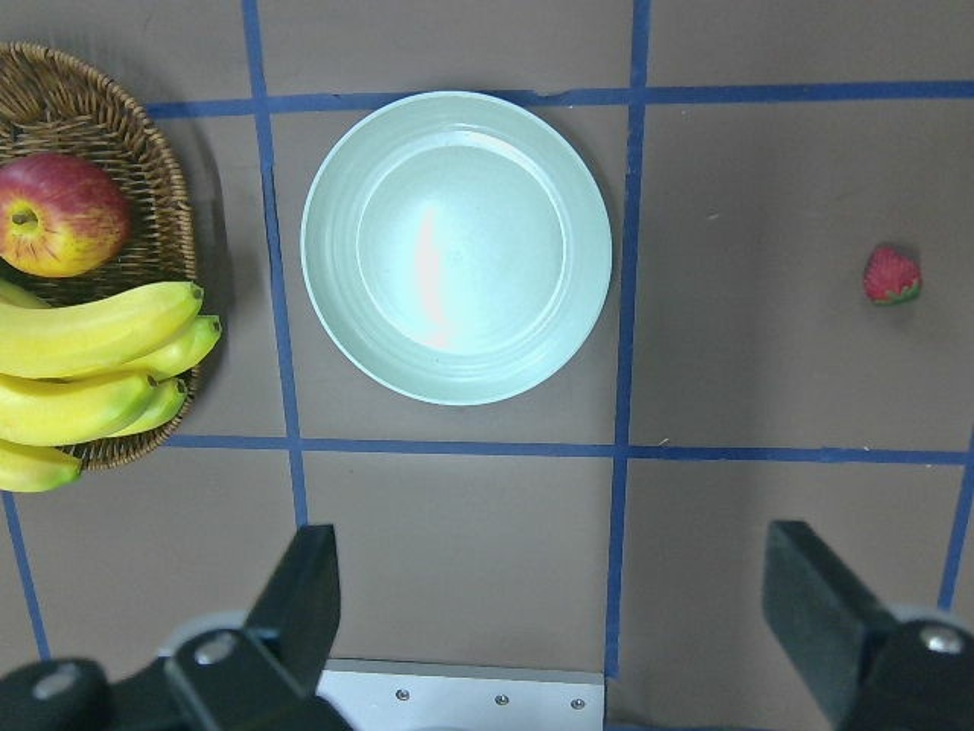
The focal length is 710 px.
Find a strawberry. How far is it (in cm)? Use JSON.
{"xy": [891, 280], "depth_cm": 43.1}
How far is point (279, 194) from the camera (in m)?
0.47
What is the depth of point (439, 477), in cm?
52.5
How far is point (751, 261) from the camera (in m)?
0.46
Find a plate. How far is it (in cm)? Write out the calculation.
Pixel: (458, 236)
Edges: (456, 92), (456, 404)
Apparent span = 404 − 92 = 312 px
Real span ≈ 19.8 cm
Distance = focal length × real span ÷ apparent span = 710 × 19.8 ÷ 312 = 45.1 cm
